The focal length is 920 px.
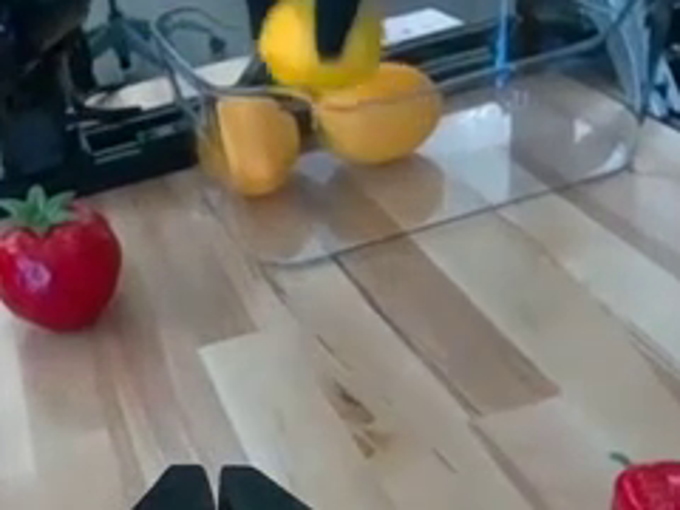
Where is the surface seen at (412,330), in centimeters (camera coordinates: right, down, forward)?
(3.2, 3.6, 44.6)

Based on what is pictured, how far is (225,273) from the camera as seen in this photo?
0.503 meters

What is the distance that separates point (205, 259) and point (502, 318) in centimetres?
16.6

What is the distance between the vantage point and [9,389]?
1.391 ft

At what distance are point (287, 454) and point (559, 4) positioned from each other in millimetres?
383

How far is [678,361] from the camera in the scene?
41.3 centimetres

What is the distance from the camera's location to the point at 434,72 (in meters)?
0.671

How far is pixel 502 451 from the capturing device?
37.1cm

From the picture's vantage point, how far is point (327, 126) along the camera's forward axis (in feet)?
1.826

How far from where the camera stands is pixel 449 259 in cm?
49.5

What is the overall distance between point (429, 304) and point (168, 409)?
0.452 feet

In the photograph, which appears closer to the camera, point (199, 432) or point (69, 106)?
point (199, 432)

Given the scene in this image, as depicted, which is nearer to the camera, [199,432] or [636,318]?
[199,432]

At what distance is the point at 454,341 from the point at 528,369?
0.120ft

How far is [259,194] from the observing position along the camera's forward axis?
557 mm

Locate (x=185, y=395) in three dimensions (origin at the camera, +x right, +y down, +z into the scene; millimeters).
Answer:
(-71, 64, 414)

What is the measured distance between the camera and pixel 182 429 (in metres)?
0.392

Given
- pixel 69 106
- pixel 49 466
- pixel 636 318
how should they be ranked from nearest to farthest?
1. pixel 49 466
2. pixel 636 318
3. pixel 69 106

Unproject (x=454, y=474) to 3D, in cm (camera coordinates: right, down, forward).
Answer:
(4.3, 8.5, 36.3)

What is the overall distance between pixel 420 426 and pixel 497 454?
0.107ft

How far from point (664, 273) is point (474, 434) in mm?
143

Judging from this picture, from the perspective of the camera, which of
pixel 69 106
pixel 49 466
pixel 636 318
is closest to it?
pixel 49 466
